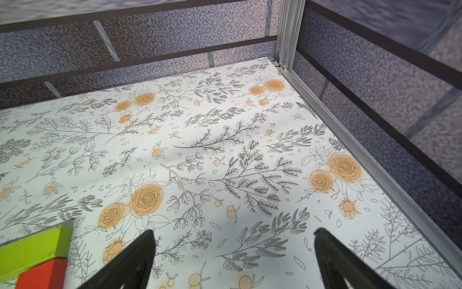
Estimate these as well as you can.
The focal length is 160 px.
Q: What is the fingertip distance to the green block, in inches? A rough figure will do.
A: about 8 inches
